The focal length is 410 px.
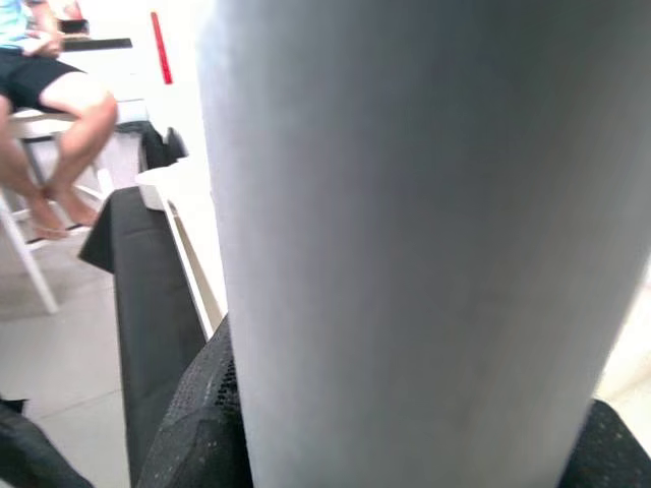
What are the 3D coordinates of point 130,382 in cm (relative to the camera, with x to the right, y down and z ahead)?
(-13.2, 9.7, 27.6)

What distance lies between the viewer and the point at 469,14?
36 mm

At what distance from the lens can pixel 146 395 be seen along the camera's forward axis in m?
0.261

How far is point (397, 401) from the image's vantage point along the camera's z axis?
0.171 feet

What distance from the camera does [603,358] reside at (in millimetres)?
56

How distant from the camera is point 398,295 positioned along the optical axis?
0.151 feet

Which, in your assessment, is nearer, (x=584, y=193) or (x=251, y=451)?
(x=584, y=193)

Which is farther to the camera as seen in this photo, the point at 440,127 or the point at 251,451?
the point at 251,451

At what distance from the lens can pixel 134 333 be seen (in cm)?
30.6

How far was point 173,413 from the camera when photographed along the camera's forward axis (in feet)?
0.216

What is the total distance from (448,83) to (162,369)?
28.5 centimetres

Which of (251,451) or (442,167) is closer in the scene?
(442,167)

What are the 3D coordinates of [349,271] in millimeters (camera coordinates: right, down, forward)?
(2, 4, 46)

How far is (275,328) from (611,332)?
0.144 ft

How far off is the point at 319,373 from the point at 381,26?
0.132ft

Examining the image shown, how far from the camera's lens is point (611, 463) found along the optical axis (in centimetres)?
6.3

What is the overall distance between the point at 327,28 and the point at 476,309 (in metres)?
0.033

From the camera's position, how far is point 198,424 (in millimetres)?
62

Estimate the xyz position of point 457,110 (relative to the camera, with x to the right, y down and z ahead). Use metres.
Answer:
(0.012, -0.012, 0.039)
